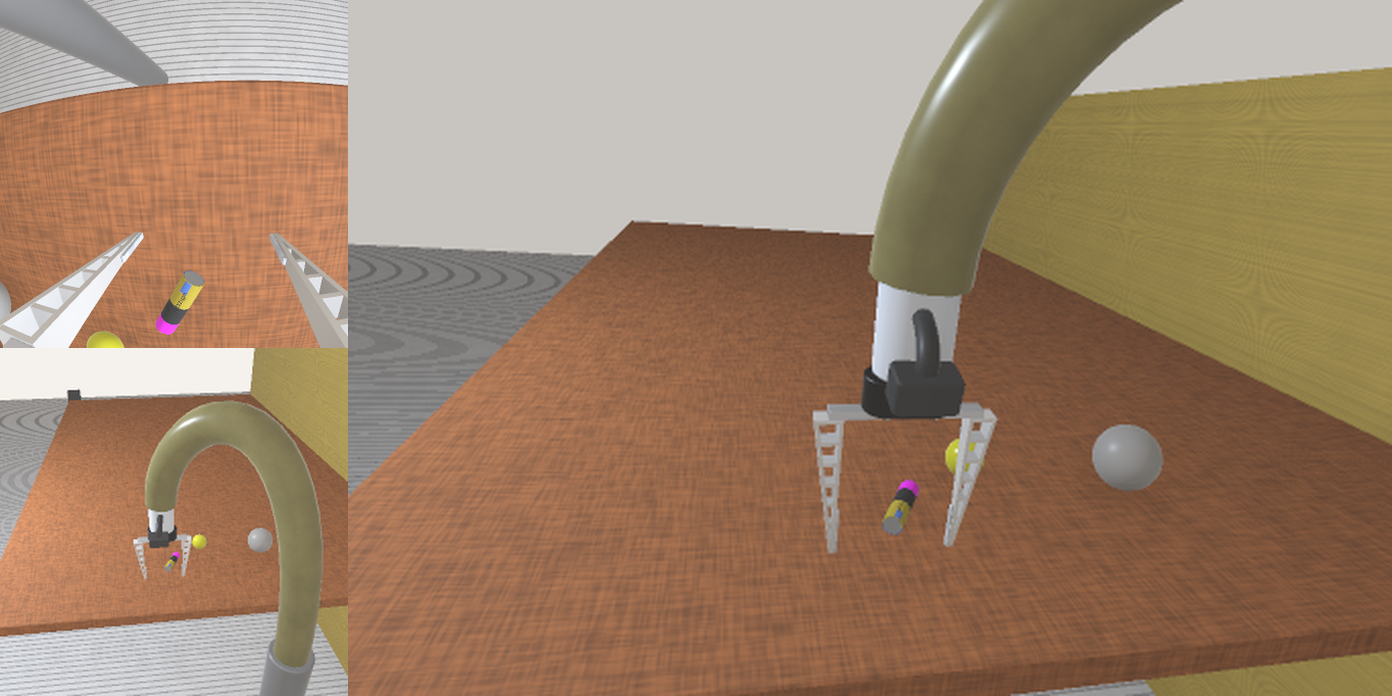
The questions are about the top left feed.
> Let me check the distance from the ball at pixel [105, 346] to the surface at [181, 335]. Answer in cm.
7.6 centimeters
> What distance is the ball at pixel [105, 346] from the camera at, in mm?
192 millimeters
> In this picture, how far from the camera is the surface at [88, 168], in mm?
189 millimeters
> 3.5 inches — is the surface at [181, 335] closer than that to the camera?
No
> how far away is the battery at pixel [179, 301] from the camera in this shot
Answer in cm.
17.4 centimeters
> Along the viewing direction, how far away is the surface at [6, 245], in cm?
23.1 centimeters
